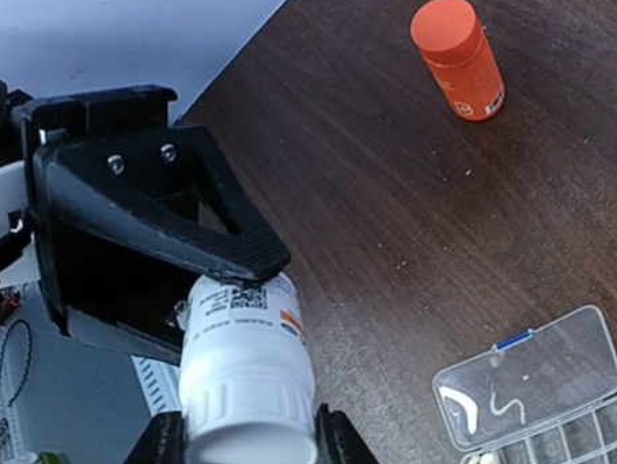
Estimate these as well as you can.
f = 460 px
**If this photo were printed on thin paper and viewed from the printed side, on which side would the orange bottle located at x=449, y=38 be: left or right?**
right

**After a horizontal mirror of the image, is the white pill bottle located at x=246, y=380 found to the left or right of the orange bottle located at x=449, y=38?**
right

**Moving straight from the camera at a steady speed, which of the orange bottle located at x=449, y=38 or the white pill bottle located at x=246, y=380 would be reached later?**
the orange bottle

